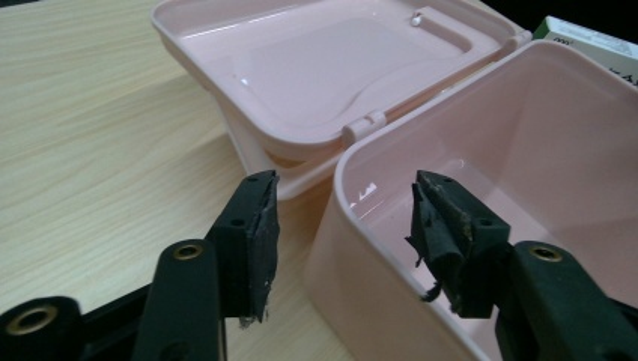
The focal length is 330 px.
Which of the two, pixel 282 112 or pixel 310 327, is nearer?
pixel 282 112

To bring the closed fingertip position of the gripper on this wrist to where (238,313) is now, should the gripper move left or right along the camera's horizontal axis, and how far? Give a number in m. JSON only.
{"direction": "left", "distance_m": 0.029}

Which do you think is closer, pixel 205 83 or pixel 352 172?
pixel 352 172

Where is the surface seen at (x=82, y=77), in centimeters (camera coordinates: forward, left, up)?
(29.2, 21.3, 9.3)

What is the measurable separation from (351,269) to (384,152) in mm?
62

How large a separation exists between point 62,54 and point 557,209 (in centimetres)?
46.4

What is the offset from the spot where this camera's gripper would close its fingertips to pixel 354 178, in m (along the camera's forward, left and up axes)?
(0.049, -0.008, 0.007)

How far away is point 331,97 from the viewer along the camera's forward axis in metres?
0.199

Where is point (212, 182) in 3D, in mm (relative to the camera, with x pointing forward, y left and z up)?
(258, 83, -2)

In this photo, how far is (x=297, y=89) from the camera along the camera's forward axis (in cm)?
20.0

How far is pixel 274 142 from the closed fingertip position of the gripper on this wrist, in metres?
0.059

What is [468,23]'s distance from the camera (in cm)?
25.5

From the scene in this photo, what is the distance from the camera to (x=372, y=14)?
27.5cm

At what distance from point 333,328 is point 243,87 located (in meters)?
0.162

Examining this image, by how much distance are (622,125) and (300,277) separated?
0.237 m

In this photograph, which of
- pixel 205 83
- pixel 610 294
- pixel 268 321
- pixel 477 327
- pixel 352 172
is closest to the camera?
pixel 352 172

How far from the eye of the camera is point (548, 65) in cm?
22.5

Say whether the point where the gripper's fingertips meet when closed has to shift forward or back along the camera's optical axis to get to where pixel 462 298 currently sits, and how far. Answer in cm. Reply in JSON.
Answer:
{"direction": "back", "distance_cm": 3.5}

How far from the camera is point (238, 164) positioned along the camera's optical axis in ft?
0.889

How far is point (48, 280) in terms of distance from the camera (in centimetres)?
20.0

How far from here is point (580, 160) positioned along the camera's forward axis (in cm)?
24.0

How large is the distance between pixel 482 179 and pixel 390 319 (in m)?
0.221

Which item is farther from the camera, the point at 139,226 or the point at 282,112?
the point at 139,226

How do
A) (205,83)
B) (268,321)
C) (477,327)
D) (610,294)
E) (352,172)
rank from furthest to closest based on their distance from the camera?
1. (610,294)
2. (477,327)
3. (268,321)
4. (205,83)
5. (352,172)

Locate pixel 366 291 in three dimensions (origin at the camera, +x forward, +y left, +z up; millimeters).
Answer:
(139, -21, -48)

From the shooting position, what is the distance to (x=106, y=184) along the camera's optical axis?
24.1 centimetres
